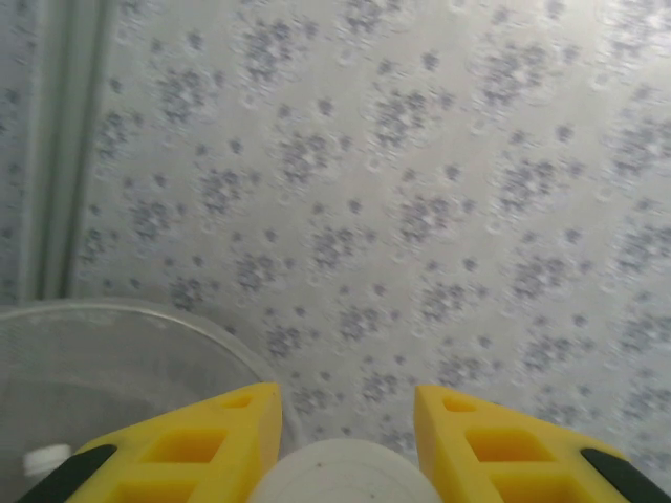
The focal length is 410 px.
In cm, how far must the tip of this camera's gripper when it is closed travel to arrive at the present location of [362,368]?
36.3

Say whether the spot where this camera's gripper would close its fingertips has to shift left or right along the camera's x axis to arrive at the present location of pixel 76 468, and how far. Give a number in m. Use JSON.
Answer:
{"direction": "left", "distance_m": 0.039}

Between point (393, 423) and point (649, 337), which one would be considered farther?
point (393, 423)

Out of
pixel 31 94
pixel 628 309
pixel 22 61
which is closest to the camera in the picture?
pixel 22 61

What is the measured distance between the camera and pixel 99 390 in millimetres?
360

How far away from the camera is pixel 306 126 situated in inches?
13.41

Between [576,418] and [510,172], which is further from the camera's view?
[576,418]

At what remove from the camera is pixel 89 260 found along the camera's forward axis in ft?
1.450

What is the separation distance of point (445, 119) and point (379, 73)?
62 millimetres

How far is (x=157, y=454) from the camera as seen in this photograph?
2.63 inches

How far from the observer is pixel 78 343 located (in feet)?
1.060

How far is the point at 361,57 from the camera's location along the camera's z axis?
31.1 centimetres

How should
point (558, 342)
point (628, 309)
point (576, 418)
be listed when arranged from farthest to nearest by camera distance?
1. point (576, 418)
2. point (558, 342)
3. point (628, 309)

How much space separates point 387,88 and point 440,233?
0.130 metres

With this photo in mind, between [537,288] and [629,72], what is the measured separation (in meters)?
0.182

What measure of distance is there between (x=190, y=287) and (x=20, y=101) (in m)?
0.215

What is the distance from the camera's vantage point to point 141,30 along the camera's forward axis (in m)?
0.329

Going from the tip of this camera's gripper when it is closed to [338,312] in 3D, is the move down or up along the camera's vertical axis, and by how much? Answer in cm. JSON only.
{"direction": "down", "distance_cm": 2.6}

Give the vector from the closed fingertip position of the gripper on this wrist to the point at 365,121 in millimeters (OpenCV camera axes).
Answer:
(19, -141, 238)

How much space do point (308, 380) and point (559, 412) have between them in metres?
0.269

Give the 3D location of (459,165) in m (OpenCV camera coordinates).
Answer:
(0.097, -0.071, 0.334)

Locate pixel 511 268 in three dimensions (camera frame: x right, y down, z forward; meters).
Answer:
(0.152, 0.015, 0.366)

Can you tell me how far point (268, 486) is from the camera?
0.067 metres

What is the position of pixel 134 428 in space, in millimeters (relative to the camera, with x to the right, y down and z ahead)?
(-35, 30, 69)

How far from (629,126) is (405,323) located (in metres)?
0.247

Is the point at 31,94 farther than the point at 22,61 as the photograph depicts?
Yes

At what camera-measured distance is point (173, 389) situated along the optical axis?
0.371m
